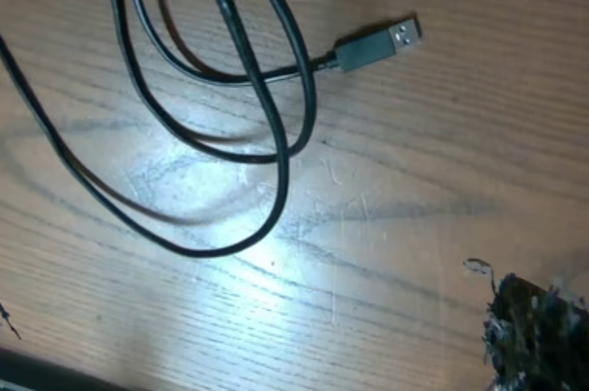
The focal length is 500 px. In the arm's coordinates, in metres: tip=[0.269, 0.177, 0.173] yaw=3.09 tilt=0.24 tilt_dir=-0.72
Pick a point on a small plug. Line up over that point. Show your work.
Small plug: at (384, 42)
Spot straight below the gripper: (295, 120)
Offset right in the image ~ 0.042 m
Offset up in the image ~ 0.042 m
Image right, in the arm's axes = (cos(yaw), sin(yaw)) = (cos(3.09), sin(3.09)) = (-0.999, 0.052)
Image up, in the arm's axes = (-sin(yaw), cos(yaw)) = (-0.052, -0.999)
Move = offset right * image right + offset up * image up = 0.042 * (-0.999, 0.052) + 0.042 * (-0.052, -0.999) = (-0.044, -0.040) m
New position = tip + move = (0.269, 0.177) + (-0.044, -0.040) = (0.225, 0.137) m
Distance to move = sqrt((-0.044)**2 + (-0.040)**2) = 0.059 m
Lined up before moving (within 0.02 m)? 0.059 >= 0.02, so no
